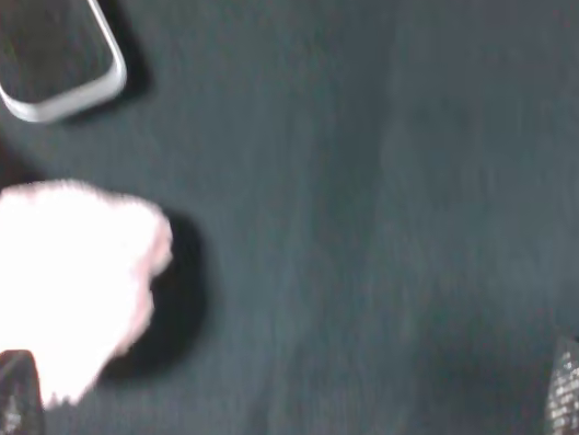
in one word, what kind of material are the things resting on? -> fabric
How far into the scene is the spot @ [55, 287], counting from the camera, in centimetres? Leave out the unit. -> 28.3
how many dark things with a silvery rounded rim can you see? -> just one
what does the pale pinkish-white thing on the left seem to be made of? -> soft, fuzzy fabric
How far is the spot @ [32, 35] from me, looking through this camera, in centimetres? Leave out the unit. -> 33.0
